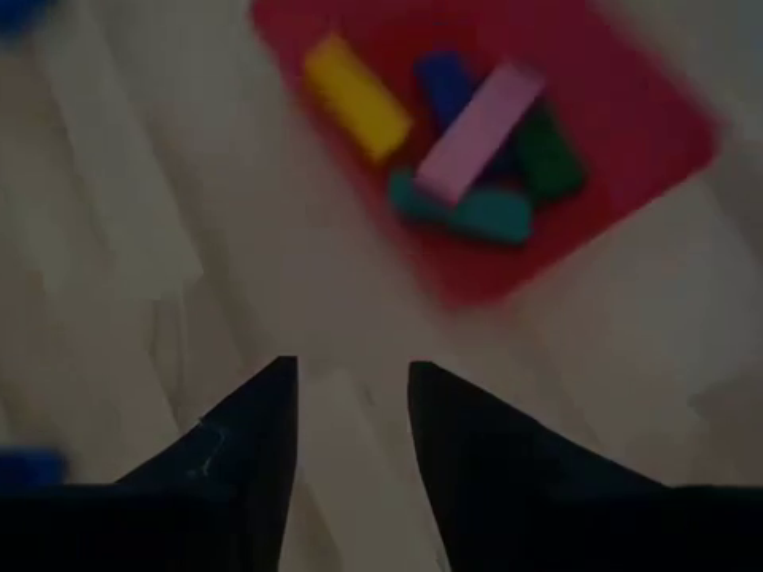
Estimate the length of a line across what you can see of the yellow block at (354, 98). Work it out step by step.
Actual span ≈ 3.1 cm
Edge pixels: (334, 117), (377, 79)
Span in pixels = √((377 − 334)² + (117 − 79)²) = 57 px
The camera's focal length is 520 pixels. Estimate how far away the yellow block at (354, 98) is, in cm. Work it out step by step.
Distance = focal length × actual span ÷ span in pixels = 520 × 3.1 ÷ 57 = 28.3 cm
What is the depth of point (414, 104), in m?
0.286
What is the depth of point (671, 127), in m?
0.213
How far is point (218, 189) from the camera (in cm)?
30.0
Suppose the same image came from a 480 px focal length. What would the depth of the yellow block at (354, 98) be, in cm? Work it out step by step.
Distance = focal length × actual span ÷ span in pixels = 480 × 3.1 ÷ 57 = 26.1 cm
